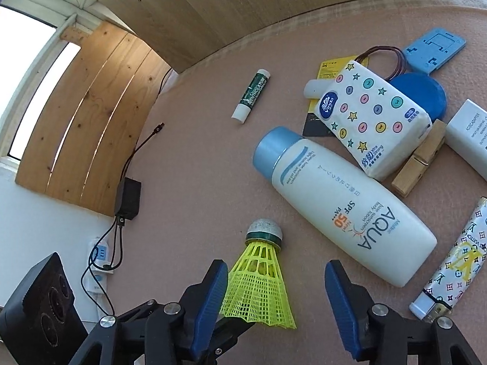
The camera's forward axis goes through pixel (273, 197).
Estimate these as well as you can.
**How many mm is the yellow shuttlecock from the camera along each axis? The axes are x right, y down, z forward; give signed x, y, z.**
(-12, 53, 132)

**How is the white AQUA sunscreen bottle positioned relative to the camera? Give its x, y, z in mm, where the axes are x right, y down, z forward.**
(40, -1, 128)

**Tell me the coordinates of the patterned lighter in the camera's frame of reference, where the axes are x right, y down, z forward, in mm.**
(95, 46, 95)

